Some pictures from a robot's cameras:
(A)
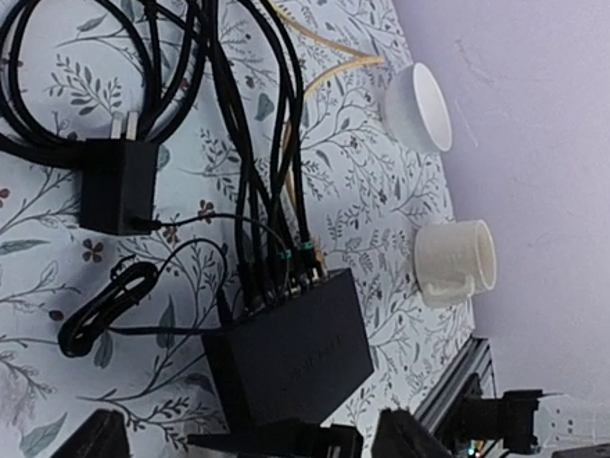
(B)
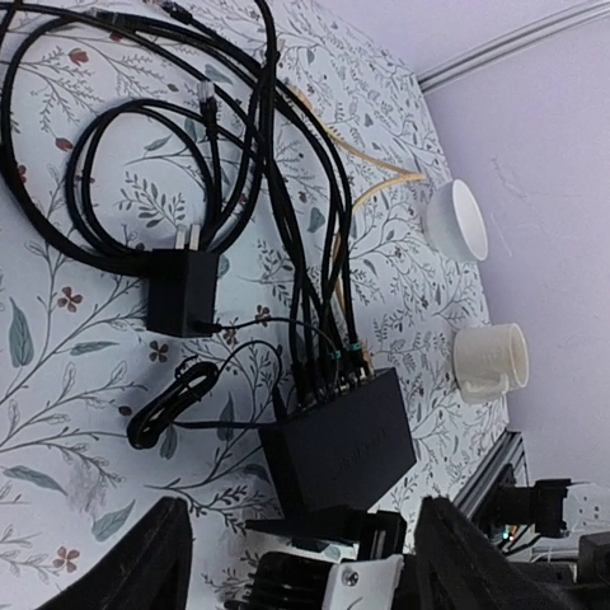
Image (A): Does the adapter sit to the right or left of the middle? Left.
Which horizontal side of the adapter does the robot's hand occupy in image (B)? Right.
